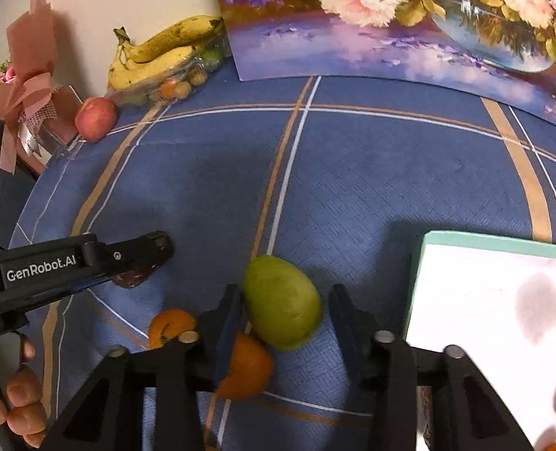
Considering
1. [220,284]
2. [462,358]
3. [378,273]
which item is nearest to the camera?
[462,358]

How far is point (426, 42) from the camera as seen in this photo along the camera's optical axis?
0.160 meters

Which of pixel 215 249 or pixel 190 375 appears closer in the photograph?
pixel 190 375

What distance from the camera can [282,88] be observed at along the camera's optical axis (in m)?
0.235

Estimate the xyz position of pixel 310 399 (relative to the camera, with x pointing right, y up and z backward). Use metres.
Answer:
(0.017, -0.095, -0.109)

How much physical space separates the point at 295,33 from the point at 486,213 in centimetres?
24.4

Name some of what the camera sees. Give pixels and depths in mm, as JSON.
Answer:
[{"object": "green pear-shaped fruit", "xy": [282, 301], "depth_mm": 108}, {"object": "dark fruit", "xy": [130, 279], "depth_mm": 148}]

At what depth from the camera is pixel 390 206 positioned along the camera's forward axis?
0.145 m

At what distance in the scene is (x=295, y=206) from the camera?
16.2cm

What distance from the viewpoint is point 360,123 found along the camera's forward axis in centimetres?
18.4

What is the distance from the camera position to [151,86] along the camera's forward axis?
0.271 m

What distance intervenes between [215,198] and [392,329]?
15.1 centimetres

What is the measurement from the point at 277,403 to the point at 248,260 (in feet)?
0.296

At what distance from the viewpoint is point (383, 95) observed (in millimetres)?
197

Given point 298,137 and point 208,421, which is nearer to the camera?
point 208,421

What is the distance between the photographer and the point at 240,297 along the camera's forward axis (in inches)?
4.29

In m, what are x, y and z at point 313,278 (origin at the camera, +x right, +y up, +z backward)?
(0.020, -0.031, -0.139)
